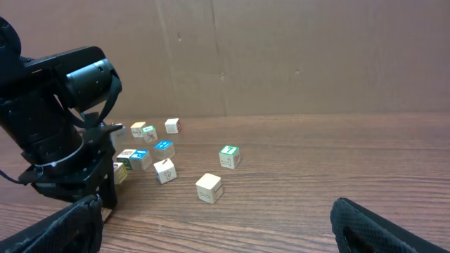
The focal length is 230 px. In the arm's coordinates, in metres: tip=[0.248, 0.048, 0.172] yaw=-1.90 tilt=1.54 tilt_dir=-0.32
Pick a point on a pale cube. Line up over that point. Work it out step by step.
Pale cube: at (208, 185)
Spot straight below the gripper: below the picture
Error right in the picture ≈ -0.043 m
Error up in the picture ≈ 0.200 m
Picture right, in the arm's axes = (cos(yaw), sin(yaw)) = (cos(-1.90), sin(-1.90)) = (-0.323, -0.946)
Picture up, in the arm's axes = (-sin(yaw), cos(yaw)) = (0.946, -0.323)
Move = error right · picture right + error up · picture up = -0.043 · (-0.323, -0.946) + 0.200 · (0.946, -0.323) = (0.203, -0.024) m
New position = tip + move = (0.248, 0.048) + (0.203, -0.024) = (0.451, 0.024) m
Length of the move = √(0.203² + (-0.024)²) = 0.204 m
Already lined up (within 0.02 m)? 0.204 ≥ 0.02, so no
